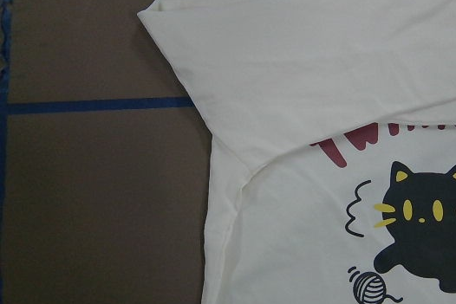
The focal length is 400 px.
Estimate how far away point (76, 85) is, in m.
0.364
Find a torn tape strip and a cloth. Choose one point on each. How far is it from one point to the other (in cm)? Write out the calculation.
Torn tape strip: pixel (179, 101), depth ≈ 37.4 cm
Cloth: pixel (378, 116), depth ≈ 38.6 cm
Difference in the image plane ≈ 18.8 cm
Depth difference = 38.6 − 37.4 = 1.2 cm
Distance = √(difference in the image plane² + depth difference²) = √(18.8² + 1.2²) = 18.8 cm
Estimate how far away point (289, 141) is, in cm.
37.2
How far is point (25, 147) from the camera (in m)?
0.348
